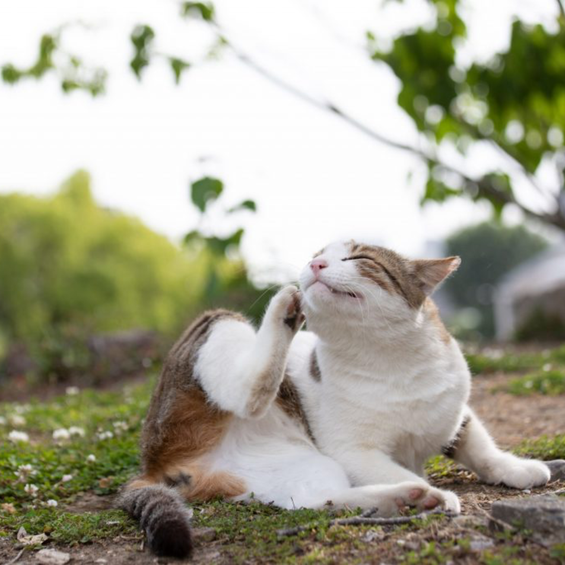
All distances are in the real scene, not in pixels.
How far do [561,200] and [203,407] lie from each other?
3.99 meters

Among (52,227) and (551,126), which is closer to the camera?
(551,126)

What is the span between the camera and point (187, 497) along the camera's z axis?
3.37 metres

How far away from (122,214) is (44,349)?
34.3 metres

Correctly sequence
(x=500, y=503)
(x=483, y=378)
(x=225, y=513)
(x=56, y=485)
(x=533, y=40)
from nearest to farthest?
1. (x=500, y=503)
2. (x=225, y=513)
3. (x=56, y=485)
4. (x=533, y=40)
5. (x=483, y=378)

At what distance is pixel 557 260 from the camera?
73.7 feet

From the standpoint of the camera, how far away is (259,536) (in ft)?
9.16

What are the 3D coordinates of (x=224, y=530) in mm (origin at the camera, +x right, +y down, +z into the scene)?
(-226, 959, 2908)

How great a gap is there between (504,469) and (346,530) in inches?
44.2

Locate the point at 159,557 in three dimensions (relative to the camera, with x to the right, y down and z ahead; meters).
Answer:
(-0.45, 1.00, 2.75)

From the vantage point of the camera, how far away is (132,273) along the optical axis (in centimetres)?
4062

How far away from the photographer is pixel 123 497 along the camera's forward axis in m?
3.40

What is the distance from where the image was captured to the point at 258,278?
1031 centimetres

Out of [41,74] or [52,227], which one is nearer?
[41,74]

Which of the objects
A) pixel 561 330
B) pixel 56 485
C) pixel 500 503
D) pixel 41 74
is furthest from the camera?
pixel 561 330

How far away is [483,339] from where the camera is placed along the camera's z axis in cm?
1374

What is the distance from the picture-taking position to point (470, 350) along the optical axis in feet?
30.0

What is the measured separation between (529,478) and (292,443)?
1076 mm

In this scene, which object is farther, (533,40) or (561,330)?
(561,330)

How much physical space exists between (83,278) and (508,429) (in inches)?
1379

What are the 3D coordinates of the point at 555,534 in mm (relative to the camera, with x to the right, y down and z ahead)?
(862, 794, 2375)

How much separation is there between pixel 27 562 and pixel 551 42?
440cm

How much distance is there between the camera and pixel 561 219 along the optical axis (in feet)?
19.4
